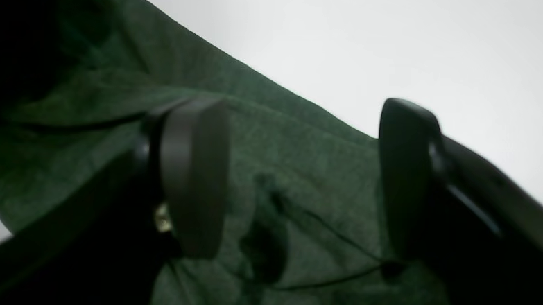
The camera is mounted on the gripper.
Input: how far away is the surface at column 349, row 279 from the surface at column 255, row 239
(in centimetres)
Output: ~5.5 cm
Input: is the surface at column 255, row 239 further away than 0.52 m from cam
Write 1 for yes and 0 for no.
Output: 0
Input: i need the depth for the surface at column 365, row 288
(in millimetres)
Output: Roughly 189 mm.
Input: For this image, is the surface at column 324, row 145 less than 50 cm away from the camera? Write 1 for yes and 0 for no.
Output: 1
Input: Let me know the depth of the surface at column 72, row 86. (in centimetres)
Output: 28.6 cm.
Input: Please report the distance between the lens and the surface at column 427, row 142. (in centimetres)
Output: About 8.1 cm from the camera.
